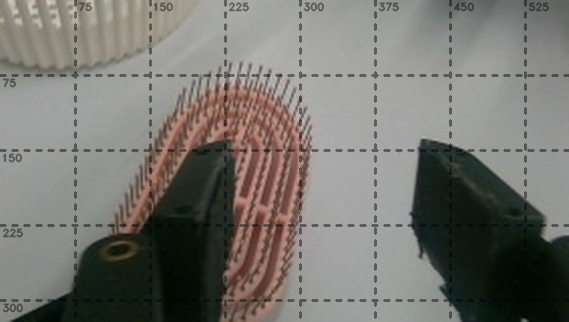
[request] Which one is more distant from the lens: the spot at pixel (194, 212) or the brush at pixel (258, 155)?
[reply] brush at pixel (258, 155)
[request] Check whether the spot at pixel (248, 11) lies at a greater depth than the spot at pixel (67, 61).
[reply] yes
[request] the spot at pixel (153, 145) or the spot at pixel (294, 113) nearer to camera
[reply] spot at pixel (153, 145)
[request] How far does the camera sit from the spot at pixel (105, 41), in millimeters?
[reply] 214
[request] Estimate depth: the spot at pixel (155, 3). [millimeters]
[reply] 220
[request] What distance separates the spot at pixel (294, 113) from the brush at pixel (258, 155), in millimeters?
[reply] 49
